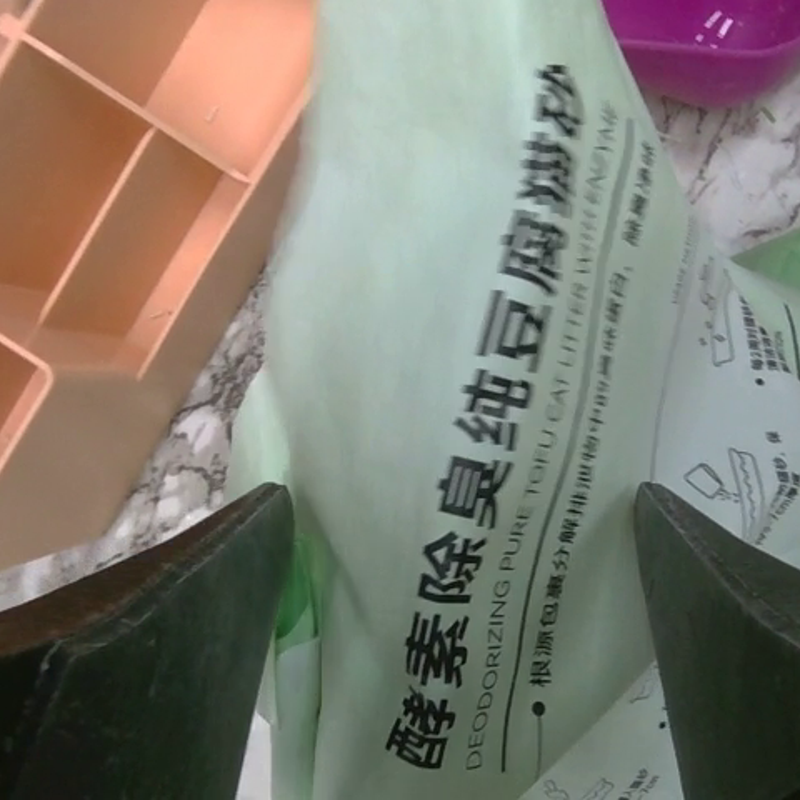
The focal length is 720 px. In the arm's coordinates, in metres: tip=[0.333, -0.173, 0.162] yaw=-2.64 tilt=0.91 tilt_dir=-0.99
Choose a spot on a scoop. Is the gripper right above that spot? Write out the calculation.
Scoop: at (712, 50)
Going straight down, the gripper lands at: (461, 499)
Offset right in the image: about 0.070 m
Offset up in the image: about 0.137 m
Image right, in the arm's axes = (cos(yaw), sin(yaw)) = (cos(-2.64), sin(-2.64)) = (-0.877, -0.481)
Image up, in the arm's axes = (-sin(yaw), cos(yaw)) = (0.481, -0.877)
Move = offset right * image right + offset up * image up = 0.070 * (-0.877, -0.481) + 0.137 * (0.481, -0.877) = (0.005, -0.154) m
New position = tip + move = (0.333, -0.173) + (0.005, -0.154) = (0.338, -0.327) m
Length of the move = sqrt(0.005^2 + (-0.154)^2) = 0.154 m
Lined up (within 0.02 m)? 0.154 >= 0.02, so no
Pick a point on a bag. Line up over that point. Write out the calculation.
Bag: at (532, 357)
Going straight down, the gripper lands at: (461, 499)
Offset right in the image: about 0.016 m
Offset up in the image: about 0.027 m
Image right, in the arm's axes = (cos(yaw), sin(yaw)) = (cos(-2.64), sin(-2.64)) = (-0.877, -0.481)
Image up, in the arm's axes = (-sin(yaw), cos(yaw)) = (0.481, -0.877)
Move = offset right * image right + offset up * image up = 0.016 * (-0.877, -0.481) + 0.027 * (0.481, -0.877) = (-0.001, -0.031) m
New position = tip + move = (0.333, -0.173) + (-0.001, -0.031) = (0.332, -0.204) m
Length of the move = sqrt((-0.001)^2 + (-0.031)^2) = 0.031 m
Already lined up (within 0.02 m)? 0.031 >= 0.02, so no
